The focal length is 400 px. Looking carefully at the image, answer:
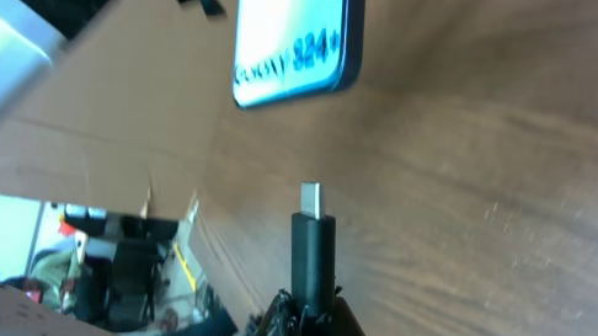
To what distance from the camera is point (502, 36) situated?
0.353m

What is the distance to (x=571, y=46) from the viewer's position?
0.300 meters

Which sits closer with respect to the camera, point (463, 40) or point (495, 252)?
point (495, 252)

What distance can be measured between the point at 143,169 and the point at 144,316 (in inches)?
122.17

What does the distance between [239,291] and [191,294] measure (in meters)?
2.541

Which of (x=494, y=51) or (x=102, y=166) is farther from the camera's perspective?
(x=102, y=166)

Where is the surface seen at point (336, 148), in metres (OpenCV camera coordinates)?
(0.051, -0.026, 0.534)

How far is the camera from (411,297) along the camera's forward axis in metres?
0.383

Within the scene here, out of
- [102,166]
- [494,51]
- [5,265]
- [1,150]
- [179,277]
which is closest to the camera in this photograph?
[494,51]

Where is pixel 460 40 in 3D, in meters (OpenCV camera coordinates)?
(0.164, -0.129, 0.393)

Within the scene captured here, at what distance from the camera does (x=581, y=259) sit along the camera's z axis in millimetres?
266

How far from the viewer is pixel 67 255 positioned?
3.525 metres

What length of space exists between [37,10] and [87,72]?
23.96 inches

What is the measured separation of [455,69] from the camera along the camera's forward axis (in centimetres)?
39.0

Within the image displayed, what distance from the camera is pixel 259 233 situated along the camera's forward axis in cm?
67.1

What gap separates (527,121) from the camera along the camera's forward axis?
31.8 cm

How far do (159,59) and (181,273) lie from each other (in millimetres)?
2741

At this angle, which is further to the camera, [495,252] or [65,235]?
[65,235]

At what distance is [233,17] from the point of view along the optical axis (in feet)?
2.922

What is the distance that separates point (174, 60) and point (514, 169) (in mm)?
731

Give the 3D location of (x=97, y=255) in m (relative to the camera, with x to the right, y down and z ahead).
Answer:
(-1.696, 0.740, 3.463)

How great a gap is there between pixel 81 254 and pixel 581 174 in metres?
3.749

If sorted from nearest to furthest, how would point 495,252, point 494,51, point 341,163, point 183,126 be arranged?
point 495,252 < point 494,51 < point 341,163 < point 183,126
